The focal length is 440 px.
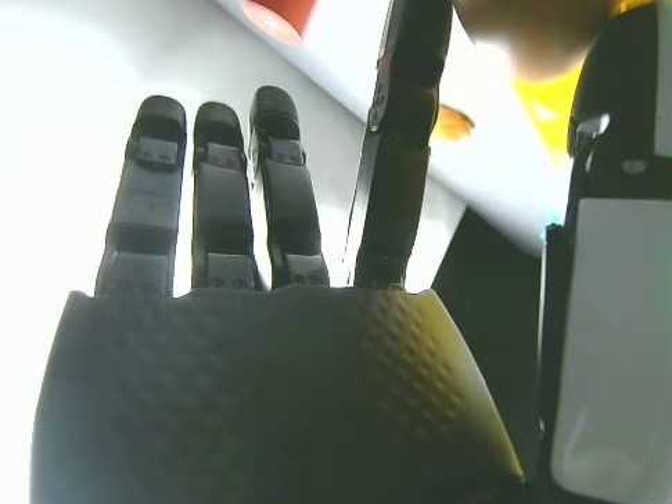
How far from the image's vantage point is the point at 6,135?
0.39 metres

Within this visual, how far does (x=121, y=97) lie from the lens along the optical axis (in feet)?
1.43

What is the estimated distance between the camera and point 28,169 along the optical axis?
1.326 feet

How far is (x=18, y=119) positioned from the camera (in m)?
0.40

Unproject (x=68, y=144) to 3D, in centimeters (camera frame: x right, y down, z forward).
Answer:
(-24.3, -9.8, 41.9)

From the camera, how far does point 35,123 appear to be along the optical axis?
40.4cm

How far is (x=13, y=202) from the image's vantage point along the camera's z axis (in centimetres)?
40.0

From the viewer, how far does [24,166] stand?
1.319 ft

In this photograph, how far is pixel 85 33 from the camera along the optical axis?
1.363ft

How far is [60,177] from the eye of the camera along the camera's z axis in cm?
41.7

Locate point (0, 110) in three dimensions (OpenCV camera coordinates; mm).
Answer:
(-284, -120, 389)

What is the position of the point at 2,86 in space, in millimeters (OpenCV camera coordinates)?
(-282, -140, 388)
